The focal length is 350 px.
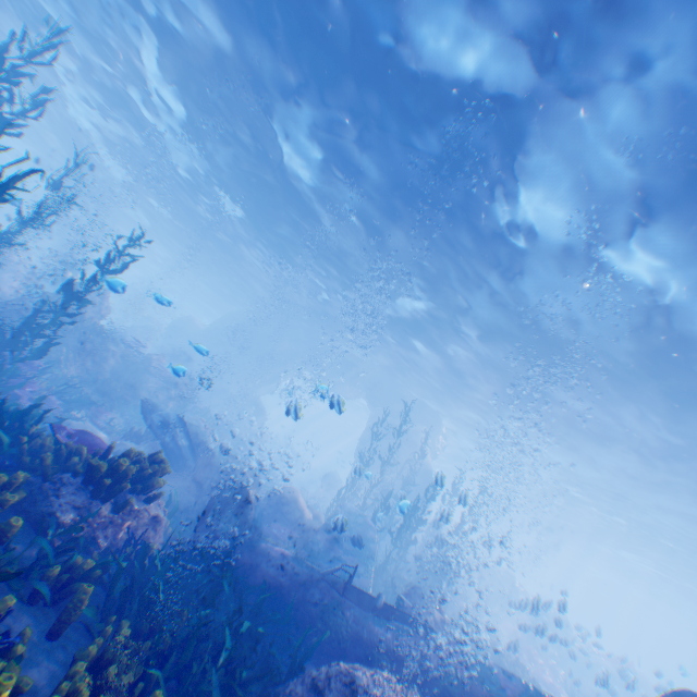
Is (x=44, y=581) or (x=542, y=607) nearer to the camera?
(x=44, y=581)

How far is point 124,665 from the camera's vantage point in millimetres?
3896

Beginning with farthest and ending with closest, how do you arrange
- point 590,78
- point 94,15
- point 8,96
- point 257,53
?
point 8,96 → point 94,15 → point 257,53 → point 590,78

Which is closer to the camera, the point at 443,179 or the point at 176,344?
the point at 443,179

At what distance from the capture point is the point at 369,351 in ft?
94.4

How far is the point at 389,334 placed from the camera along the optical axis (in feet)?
78.3

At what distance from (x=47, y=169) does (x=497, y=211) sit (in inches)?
1831

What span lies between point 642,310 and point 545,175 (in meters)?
5.75

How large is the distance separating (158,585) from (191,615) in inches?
44.0

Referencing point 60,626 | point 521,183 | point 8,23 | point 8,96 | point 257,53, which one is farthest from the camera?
point 8,96

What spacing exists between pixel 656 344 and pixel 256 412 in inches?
1150

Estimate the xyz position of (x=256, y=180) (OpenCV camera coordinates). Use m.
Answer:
(-4.52, -8.27, 17.12)

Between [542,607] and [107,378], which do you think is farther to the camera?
[107,378]

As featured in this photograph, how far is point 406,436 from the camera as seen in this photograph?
2841 centimetres

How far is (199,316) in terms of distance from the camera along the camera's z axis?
62625 millimetres

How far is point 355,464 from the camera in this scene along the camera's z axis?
12.1 m

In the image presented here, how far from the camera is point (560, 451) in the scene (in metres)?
24.5

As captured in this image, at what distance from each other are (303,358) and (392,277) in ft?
58.3

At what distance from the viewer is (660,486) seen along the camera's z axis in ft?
67.7

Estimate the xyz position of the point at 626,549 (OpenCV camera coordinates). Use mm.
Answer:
(28918, 20882, 36219)

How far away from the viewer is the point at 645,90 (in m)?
7.00

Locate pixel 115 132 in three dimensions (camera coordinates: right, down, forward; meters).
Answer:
(-14.04, -13.06, 21.05)

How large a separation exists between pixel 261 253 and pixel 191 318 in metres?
16.2
